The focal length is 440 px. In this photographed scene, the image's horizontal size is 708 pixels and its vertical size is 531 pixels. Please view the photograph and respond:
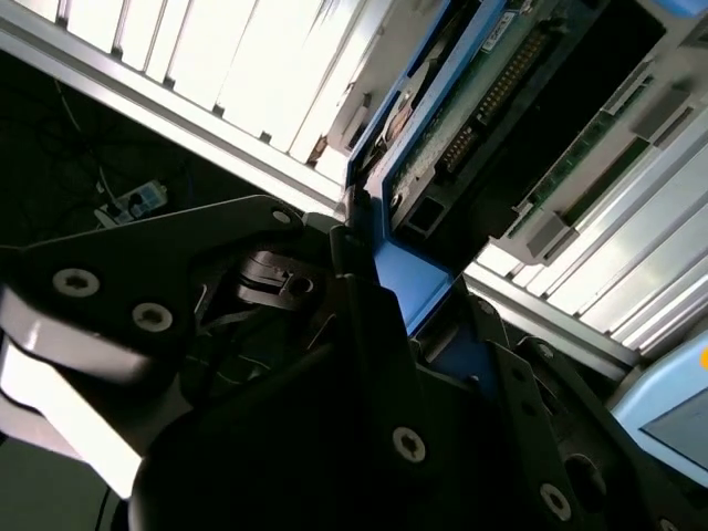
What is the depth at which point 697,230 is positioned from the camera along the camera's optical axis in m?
0.35

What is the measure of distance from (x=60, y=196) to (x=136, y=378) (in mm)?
1494

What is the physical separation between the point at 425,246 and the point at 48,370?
0.10 m

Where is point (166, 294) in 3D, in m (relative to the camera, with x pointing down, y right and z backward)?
(0.005, -0.032, -0.075)

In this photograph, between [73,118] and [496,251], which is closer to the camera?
[496,251]

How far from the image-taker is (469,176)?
12.1 centimetres

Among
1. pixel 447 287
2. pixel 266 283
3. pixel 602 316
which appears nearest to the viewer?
pixel 266 283

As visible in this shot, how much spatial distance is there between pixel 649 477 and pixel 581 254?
312 mm

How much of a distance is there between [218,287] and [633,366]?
1.504ft

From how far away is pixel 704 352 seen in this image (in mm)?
370

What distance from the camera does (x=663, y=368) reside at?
1.263 feet

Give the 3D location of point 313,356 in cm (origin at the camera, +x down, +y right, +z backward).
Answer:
(1.8, -0.7, -8.4)

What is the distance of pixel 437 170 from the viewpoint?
0.12m

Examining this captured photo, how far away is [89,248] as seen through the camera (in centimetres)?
7.5

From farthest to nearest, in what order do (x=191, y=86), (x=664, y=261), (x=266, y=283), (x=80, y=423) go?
1. (x=664, y=261)
2. (x=191, y=86)
3. (x=266, y=283)
4. (x=80, y=423)

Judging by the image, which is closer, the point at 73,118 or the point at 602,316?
the point at 602,316

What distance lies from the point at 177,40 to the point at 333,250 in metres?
0.27

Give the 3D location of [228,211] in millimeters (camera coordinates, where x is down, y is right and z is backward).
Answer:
(-12, -29, -103)

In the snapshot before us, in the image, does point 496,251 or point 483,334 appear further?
point 496,251

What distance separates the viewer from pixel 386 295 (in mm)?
99

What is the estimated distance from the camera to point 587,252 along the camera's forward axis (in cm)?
36.8

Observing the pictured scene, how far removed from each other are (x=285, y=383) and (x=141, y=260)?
0.03 meters

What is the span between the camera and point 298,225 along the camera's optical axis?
0.12m
